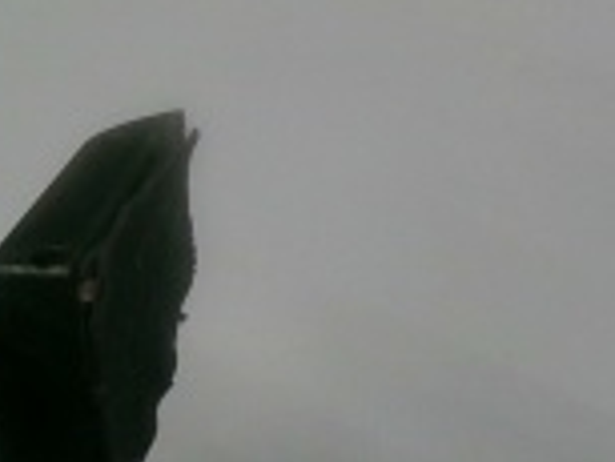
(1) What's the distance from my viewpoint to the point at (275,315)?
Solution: 22.2 cm
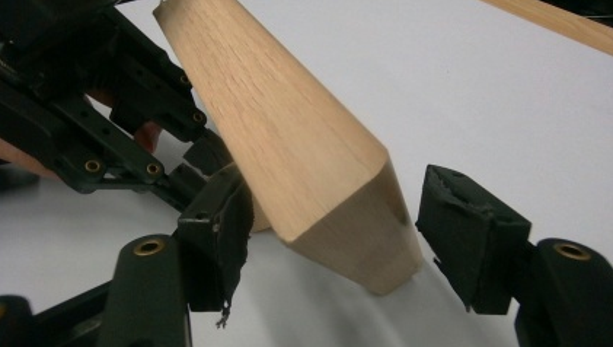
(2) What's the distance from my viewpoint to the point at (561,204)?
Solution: 19.1 cm
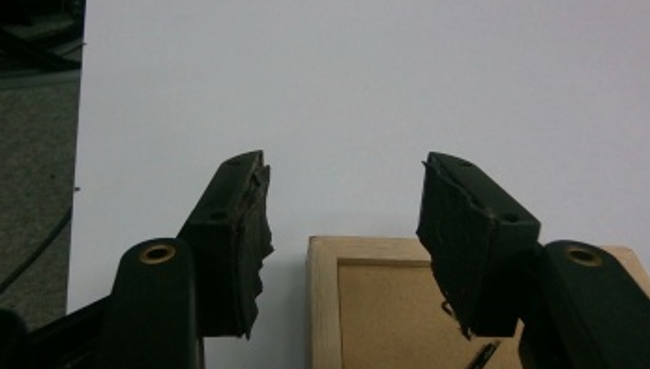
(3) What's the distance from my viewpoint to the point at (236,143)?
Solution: 21.3 cm
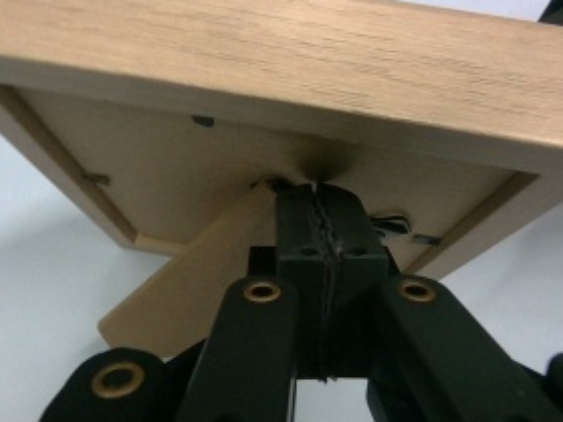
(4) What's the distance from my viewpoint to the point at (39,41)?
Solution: 6.7 cm
